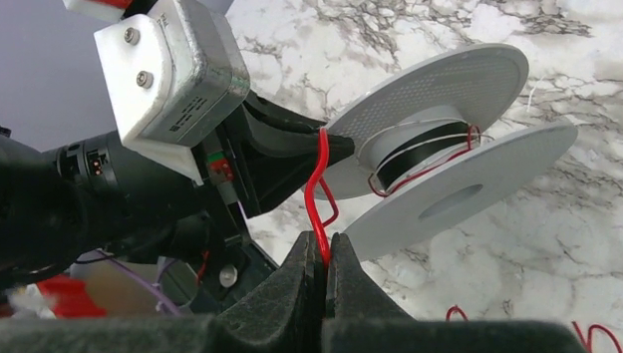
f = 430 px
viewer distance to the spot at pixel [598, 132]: 0.36 metres
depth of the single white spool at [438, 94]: 0.28 metres
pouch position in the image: no pouch in view
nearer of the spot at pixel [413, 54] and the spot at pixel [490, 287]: the spot at pixel [490, 287]
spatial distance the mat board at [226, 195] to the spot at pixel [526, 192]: not in this picture
